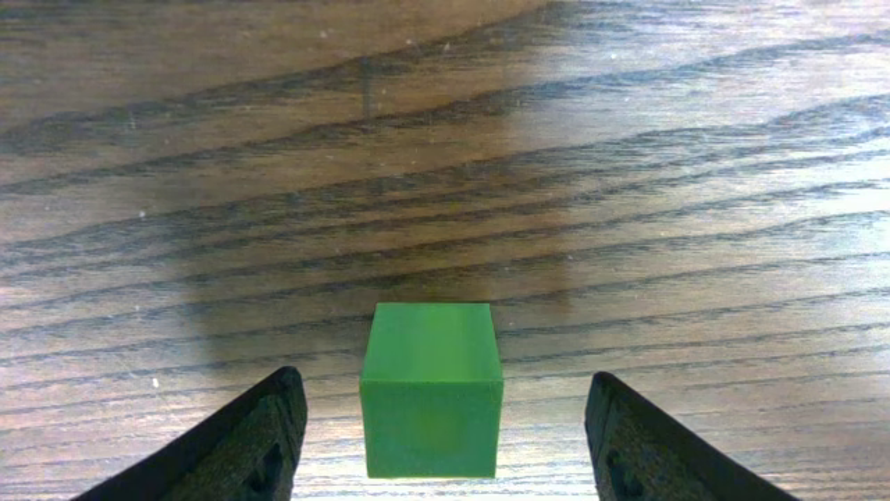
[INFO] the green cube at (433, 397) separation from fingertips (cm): 2.0
